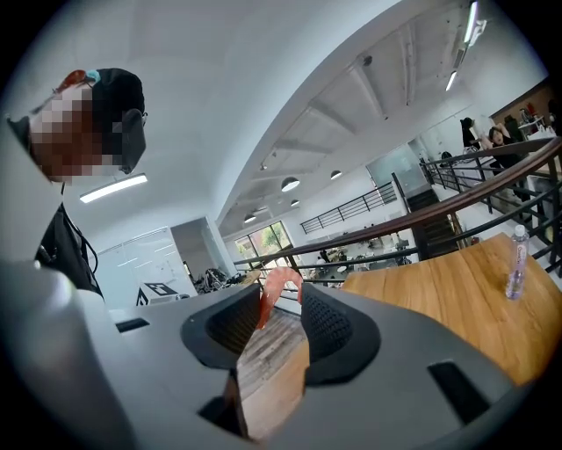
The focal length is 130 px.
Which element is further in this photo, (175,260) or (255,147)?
(175,260)

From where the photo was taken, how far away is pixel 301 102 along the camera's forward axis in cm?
75.7

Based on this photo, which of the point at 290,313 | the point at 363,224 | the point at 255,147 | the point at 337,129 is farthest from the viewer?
the point at 363,224

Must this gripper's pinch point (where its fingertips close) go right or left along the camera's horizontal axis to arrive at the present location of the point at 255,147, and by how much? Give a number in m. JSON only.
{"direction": "left", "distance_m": 0.268}

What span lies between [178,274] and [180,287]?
0.786ft

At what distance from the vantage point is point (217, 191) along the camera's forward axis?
2023mm

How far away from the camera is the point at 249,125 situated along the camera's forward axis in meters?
1.051

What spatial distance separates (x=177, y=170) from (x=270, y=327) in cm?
308.1

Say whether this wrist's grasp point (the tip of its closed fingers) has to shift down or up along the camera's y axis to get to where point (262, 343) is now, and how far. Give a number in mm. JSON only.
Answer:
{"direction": "down", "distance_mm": 1255}

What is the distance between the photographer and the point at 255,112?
3.127 feet

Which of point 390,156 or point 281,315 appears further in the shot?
point 390,156

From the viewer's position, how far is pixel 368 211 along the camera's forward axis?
4523mm

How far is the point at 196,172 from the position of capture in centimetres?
234.9

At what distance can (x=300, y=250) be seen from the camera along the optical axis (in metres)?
1.164

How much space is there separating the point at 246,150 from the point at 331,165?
430.8cm

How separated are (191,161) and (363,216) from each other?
17.970ft

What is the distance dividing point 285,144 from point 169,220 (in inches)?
118.45

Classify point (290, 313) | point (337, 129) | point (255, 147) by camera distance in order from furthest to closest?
point (337, 129), point (290, 313), point (255, 147)

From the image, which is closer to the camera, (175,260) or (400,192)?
(175,260)

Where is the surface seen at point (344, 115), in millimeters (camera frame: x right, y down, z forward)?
(1473, -2820, 2652)

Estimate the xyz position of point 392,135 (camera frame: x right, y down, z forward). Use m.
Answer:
(3.347, -2.885, 3.083)

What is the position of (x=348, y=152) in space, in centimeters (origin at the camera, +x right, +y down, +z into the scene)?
(217.4, -261.9, 411.8)

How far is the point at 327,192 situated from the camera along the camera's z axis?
5453 millimetres

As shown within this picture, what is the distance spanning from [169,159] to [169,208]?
89.5 cm

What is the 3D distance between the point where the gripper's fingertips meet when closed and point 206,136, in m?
2.584

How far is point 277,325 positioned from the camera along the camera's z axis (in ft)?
4.698

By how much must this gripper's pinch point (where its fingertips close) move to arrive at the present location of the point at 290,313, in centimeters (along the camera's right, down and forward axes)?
(5.4, 106.6, 144.0)
